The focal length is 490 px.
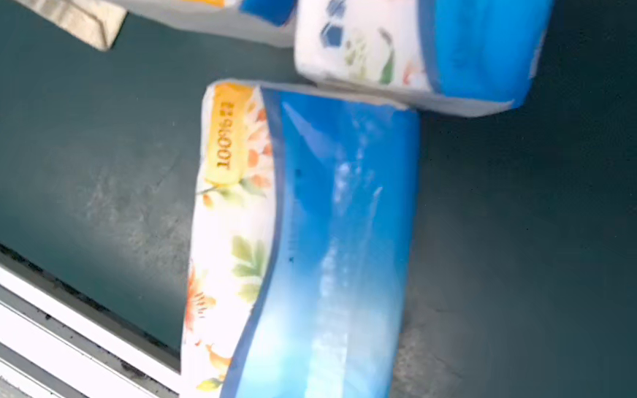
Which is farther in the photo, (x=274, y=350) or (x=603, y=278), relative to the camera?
(x=603, y=278)

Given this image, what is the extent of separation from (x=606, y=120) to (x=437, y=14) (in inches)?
4.90

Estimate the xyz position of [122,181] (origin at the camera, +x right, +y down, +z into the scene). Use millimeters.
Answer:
(-100, -7, 246)

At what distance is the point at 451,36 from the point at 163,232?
16.7 cm

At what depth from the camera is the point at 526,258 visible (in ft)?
0.75

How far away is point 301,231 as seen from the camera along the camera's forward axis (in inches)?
5.74

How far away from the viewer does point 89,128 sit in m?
0.24

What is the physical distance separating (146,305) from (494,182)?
18.0 cm

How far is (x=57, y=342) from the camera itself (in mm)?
253

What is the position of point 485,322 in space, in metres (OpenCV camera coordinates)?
(0.078, 0.055, 0.232)

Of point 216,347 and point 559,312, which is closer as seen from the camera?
point 216,347

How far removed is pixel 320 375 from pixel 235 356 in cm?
2.7

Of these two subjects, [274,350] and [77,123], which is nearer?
[274,350]

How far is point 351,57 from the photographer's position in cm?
14.0

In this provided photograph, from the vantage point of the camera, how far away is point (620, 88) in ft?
0.72

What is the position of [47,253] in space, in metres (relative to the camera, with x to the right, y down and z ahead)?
(-0.145, 0.027, 0.253)

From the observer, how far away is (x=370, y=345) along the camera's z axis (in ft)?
0.49

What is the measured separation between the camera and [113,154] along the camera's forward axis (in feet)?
0.80

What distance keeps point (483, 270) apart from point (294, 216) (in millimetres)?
122

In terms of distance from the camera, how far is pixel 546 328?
0.751 feet

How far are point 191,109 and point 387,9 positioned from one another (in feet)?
0.42
